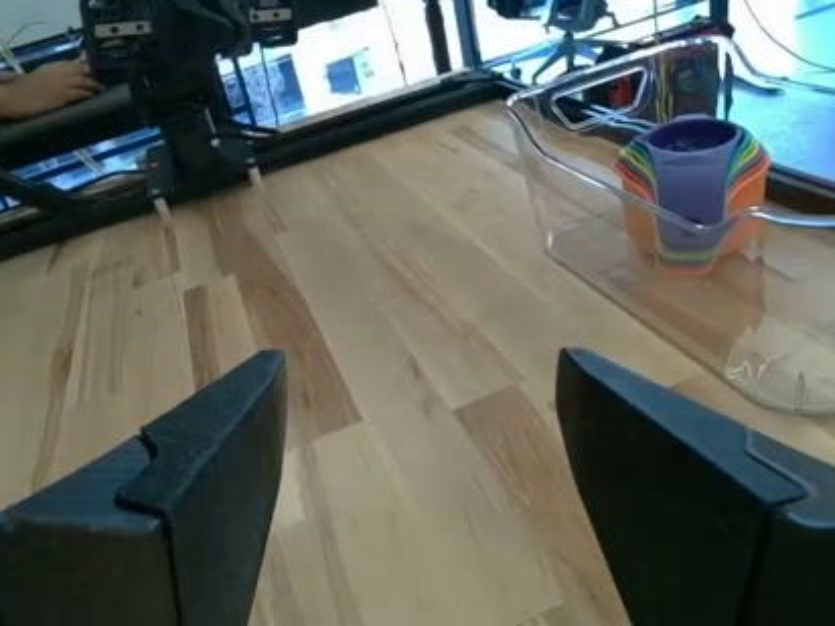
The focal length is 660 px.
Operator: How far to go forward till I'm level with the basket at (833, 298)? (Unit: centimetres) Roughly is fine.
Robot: Projected onto the approach axis, the distance from the fingertips to the basket at (833, 298) comes to 23 cm.
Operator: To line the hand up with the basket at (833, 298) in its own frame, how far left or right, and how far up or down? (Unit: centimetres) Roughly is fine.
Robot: The in-plane displacement from the gripper axis to the basket at (833, 298) amounts to 25 cm right and 9 cm down.
